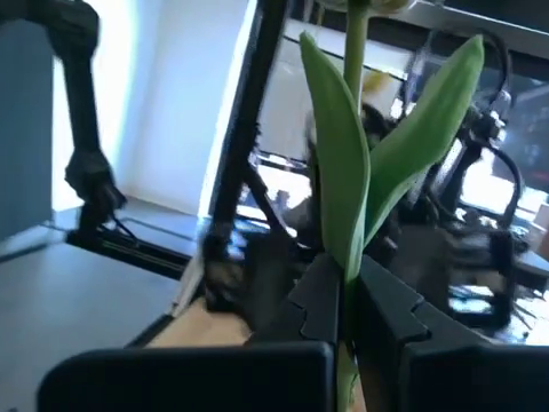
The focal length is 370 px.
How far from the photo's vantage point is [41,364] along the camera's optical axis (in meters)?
0.432

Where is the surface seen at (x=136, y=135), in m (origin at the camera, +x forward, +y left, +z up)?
(3.649, 1.275, 0.657)

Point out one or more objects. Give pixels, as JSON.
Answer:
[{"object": "leaves", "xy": [336, 149]}]

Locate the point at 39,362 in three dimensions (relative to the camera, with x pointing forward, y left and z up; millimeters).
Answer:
(437, 256, -172)

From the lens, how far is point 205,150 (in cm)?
359.1

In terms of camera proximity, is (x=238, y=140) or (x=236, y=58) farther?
(x=236, y=58)

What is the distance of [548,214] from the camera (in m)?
2.116

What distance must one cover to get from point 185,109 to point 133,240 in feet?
9.764

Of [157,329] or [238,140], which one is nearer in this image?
[157,329]

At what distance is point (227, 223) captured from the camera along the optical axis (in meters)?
0.654

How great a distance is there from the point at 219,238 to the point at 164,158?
10.492 ft

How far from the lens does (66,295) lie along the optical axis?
578mm

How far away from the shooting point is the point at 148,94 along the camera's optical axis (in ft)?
11.664

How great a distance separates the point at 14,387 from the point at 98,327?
12.5 centimetres

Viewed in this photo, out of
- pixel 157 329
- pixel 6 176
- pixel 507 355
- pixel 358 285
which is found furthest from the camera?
pixel 6 176

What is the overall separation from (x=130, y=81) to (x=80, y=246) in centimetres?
320.0

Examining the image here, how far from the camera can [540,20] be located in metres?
2.268

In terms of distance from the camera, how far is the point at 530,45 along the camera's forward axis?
2.355 m
